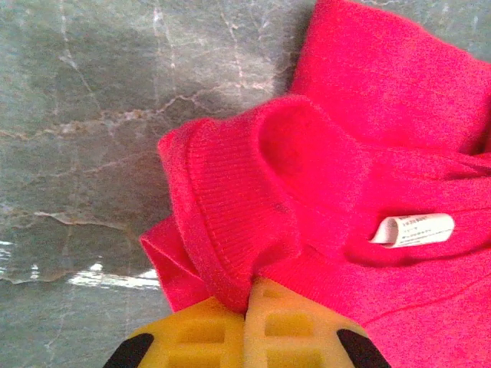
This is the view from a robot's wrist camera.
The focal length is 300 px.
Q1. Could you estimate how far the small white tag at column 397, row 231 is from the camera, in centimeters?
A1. ~12 centimeters

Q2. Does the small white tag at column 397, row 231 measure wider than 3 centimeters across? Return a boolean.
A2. false

